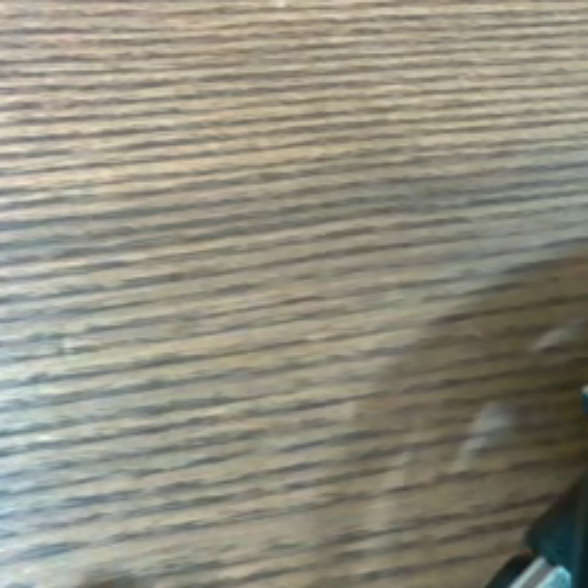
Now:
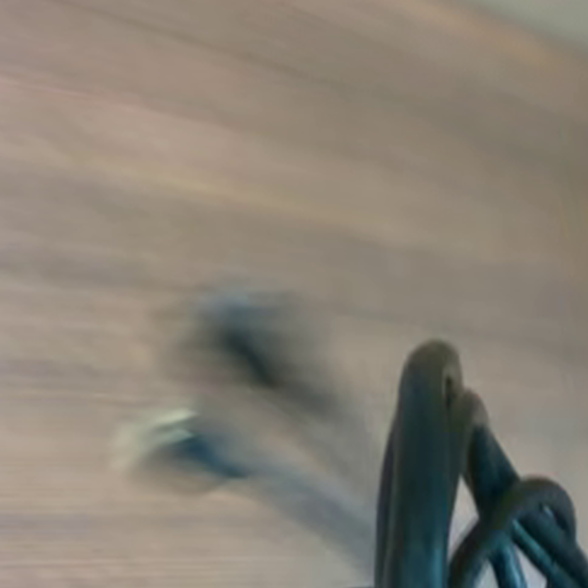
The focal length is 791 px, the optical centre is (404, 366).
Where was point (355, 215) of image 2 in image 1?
out of view
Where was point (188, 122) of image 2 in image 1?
out of view
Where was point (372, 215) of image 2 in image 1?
out of view
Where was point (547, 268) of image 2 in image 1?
out of view
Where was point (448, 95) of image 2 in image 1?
out of view
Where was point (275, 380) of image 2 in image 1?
out of view
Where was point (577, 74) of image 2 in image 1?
out of view
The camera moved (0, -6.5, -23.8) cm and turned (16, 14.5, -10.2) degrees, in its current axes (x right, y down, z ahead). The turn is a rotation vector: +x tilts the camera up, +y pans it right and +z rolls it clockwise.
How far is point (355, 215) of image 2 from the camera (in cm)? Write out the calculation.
In image 1: out of view, so can't triangulate
Estimated depth: about 40.9 cm
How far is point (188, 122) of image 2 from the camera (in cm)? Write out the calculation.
In image 1: out of view, so can't triangulate
Estimated depth: about 37.5 cm
